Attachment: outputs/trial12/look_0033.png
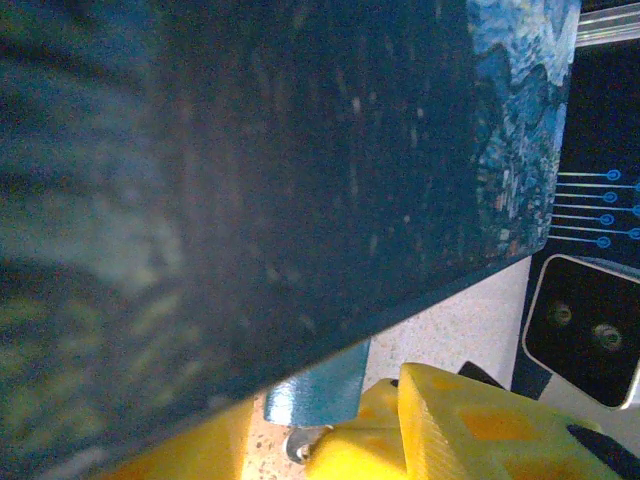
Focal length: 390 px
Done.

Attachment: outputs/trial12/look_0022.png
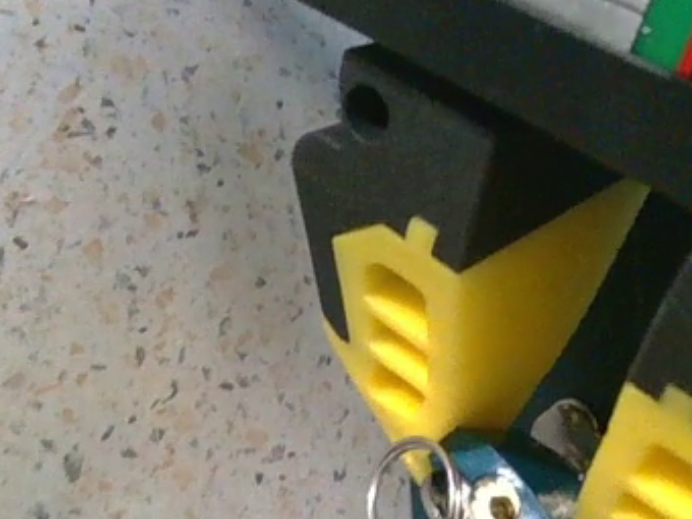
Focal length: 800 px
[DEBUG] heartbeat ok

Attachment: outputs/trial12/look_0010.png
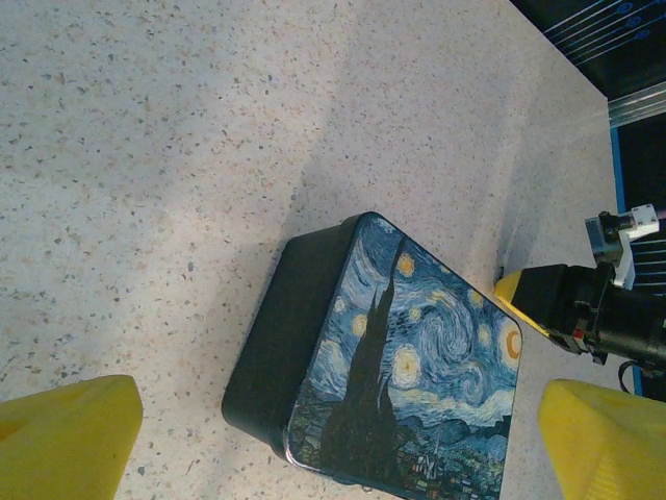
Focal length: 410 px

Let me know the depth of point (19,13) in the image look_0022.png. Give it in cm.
12.5 cm

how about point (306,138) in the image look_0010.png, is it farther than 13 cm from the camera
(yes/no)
Yes

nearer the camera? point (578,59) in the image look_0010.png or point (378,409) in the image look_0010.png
Point (378,409) in the image look_0010.png

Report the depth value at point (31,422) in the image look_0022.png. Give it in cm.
12.2 cm

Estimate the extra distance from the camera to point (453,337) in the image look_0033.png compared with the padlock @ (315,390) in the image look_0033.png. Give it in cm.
23.2 cm

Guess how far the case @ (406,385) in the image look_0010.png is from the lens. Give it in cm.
21.6 cm

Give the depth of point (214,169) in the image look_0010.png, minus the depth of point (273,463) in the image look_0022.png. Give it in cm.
9.1 cm

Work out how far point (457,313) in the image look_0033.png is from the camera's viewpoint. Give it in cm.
32.0 cm

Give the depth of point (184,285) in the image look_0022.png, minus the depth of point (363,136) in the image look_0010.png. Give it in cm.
-18.5 cm

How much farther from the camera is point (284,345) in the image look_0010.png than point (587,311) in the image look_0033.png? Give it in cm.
7.6 cm

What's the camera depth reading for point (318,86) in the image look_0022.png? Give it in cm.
16.9 cm

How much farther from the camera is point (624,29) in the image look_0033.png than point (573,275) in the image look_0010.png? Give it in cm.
27.9 cm

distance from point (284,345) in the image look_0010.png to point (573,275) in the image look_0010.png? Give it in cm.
27.8 cm

